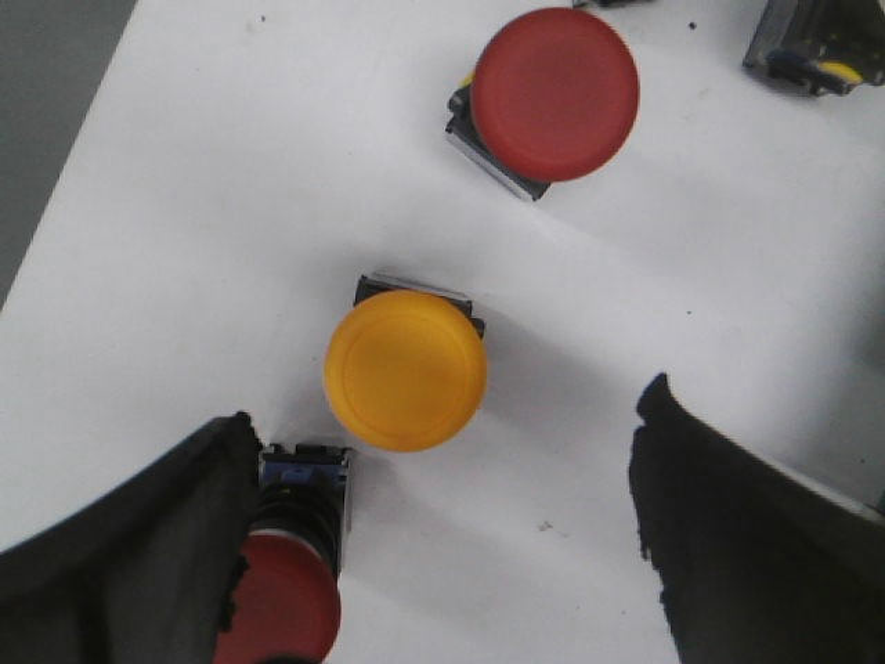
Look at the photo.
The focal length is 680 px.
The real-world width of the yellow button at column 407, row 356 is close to 3.8 cm.
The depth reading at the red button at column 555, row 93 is 15.2 cm.
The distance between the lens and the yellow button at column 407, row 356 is 15.8 cm.
